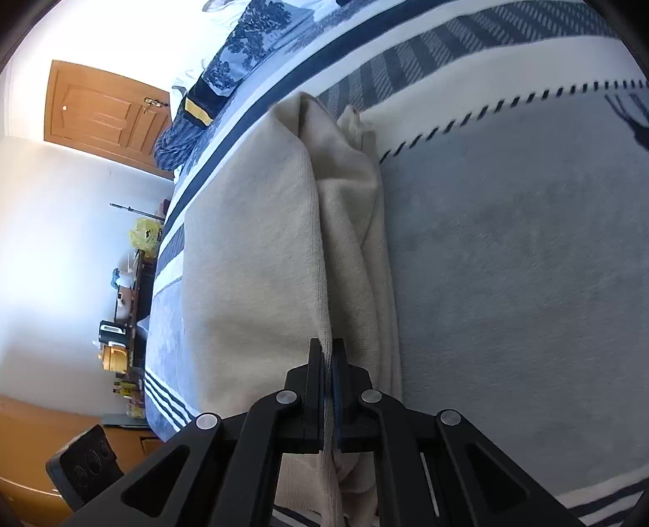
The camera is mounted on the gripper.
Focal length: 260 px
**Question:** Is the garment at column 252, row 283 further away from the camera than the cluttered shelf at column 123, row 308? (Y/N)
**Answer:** N

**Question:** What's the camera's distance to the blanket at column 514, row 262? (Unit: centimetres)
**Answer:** Maybe 10.8 cm.

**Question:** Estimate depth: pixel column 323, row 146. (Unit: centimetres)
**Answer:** Pixel column 323, row 146 sits about 17.0 cm away.

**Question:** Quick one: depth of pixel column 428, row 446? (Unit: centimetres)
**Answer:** Close to 5.9 cm.

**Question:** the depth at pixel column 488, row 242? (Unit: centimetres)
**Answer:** I'd estimate 12.0 cm.

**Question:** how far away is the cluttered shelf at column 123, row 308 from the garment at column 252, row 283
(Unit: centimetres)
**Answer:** Best guess: 169.4 cm.

